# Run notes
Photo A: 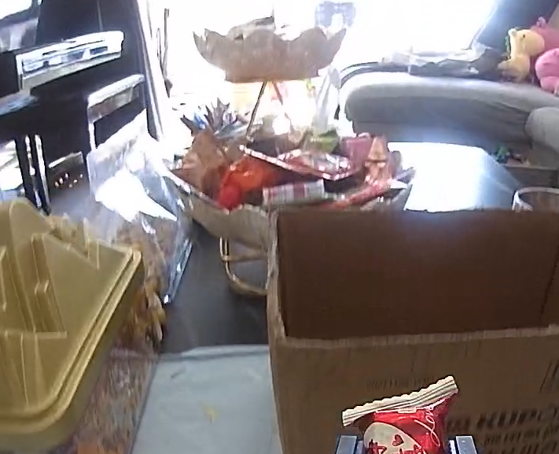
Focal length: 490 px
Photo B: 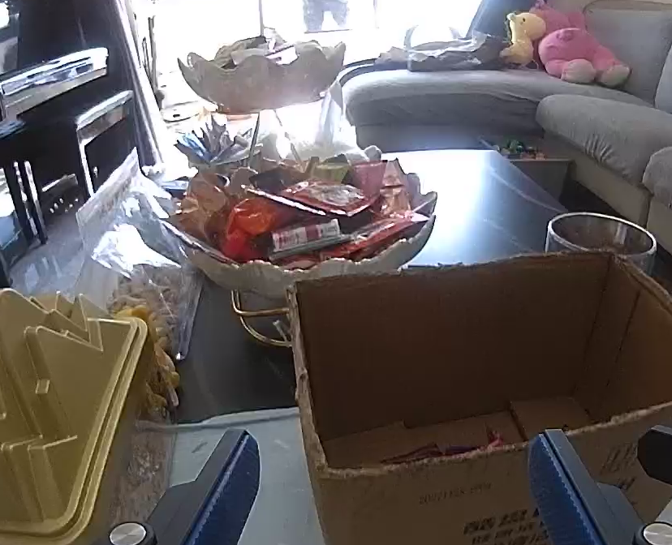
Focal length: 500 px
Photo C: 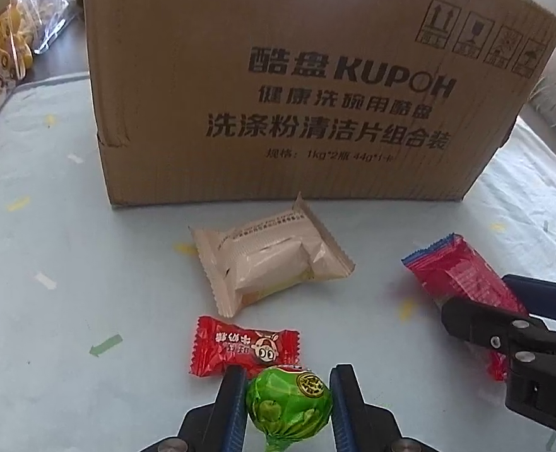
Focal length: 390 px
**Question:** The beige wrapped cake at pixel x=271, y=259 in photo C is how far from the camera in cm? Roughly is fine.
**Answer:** ~16 cm.

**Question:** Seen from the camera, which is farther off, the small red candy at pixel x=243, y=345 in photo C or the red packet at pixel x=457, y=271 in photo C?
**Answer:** The red packet.

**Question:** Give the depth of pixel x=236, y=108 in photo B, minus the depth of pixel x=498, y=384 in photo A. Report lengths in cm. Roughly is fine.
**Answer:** 30 cm.

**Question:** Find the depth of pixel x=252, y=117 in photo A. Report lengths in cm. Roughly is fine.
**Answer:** ~69 cm.

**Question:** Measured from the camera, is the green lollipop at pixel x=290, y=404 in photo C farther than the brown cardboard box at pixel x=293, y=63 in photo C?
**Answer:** Nope.

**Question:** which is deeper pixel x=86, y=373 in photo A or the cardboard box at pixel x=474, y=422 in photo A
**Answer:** Pixel x=86, y=373 in photo A.

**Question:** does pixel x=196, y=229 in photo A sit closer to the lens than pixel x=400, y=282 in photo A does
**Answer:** Nope.

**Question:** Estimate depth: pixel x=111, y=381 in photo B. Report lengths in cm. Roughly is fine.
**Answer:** ~30 cm.

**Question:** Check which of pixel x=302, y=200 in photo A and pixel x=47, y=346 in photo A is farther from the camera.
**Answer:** Pixel x=302, y=200 in photo A.

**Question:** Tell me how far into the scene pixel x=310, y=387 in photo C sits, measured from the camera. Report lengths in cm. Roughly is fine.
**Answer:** ~10 cm.

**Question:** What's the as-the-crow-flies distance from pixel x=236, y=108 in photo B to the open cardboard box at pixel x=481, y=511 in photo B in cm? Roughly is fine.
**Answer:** ~45 cm.

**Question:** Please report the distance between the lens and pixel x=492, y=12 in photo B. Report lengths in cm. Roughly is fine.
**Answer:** ~234 cm.

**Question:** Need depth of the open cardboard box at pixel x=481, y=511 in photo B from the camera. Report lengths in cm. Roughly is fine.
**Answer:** ~21 cm.

